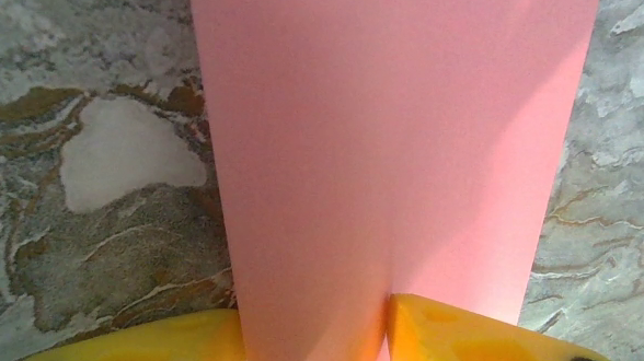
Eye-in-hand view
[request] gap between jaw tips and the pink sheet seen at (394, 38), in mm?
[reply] 61
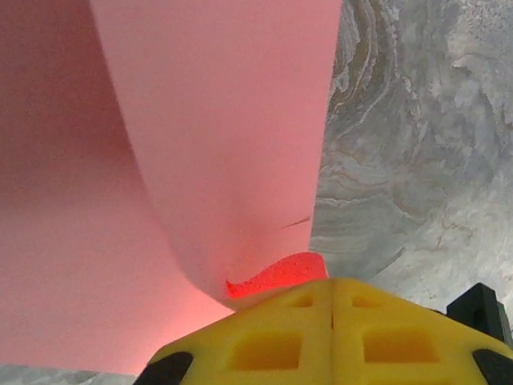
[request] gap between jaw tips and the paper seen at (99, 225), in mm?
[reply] 57
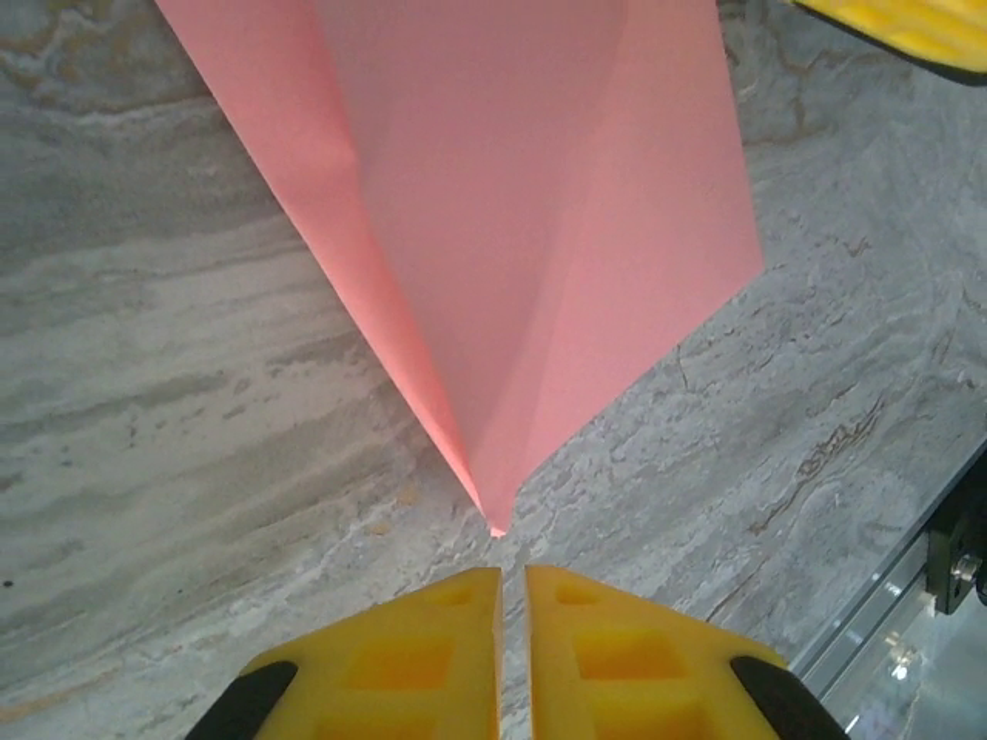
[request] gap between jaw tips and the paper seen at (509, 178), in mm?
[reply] 70
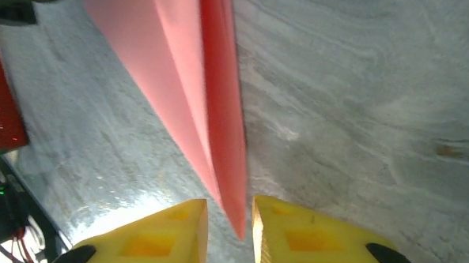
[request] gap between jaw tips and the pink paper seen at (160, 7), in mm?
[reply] 83
